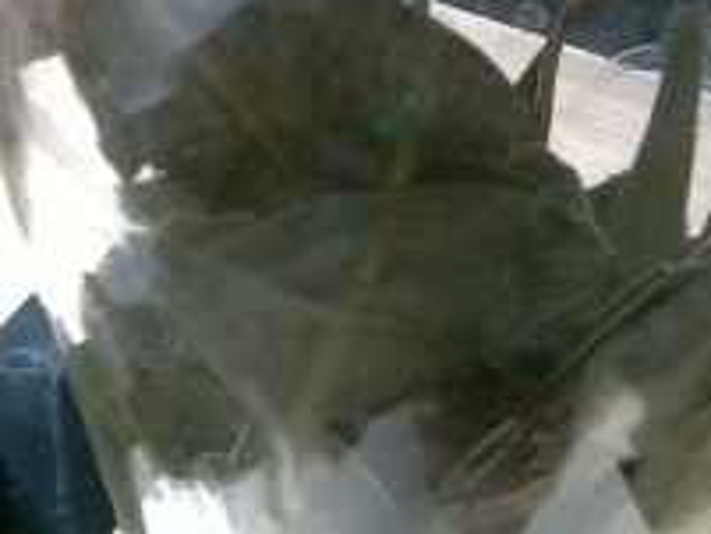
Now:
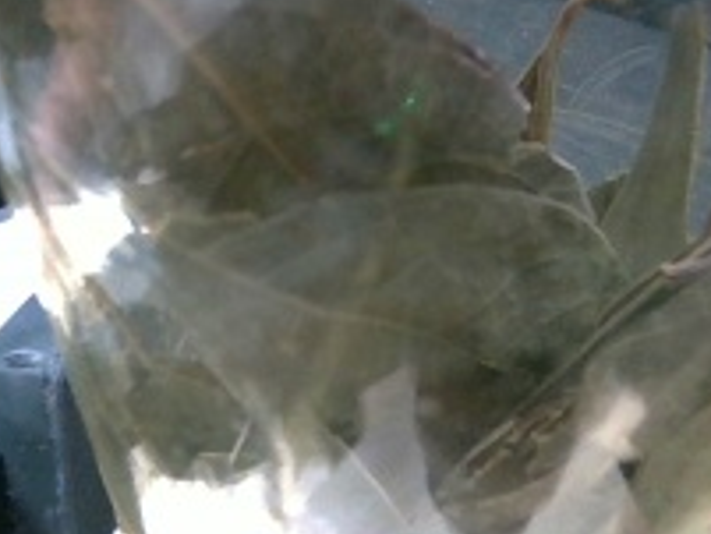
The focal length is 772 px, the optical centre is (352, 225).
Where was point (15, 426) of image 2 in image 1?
moved
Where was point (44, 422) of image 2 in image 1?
moved
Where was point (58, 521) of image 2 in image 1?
moved
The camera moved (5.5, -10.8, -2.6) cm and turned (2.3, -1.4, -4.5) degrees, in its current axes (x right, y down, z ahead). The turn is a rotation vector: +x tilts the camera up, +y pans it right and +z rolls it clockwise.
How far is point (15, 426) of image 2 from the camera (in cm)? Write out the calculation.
Same point in image 1: it moved, so can't triangulate
Estimated depth ≈ 7.0 cm
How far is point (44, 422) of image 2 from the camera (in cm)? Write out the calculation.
Same point in image 1: it moved, so can't triangulate
Estimated depth ≈ 7.0 cm
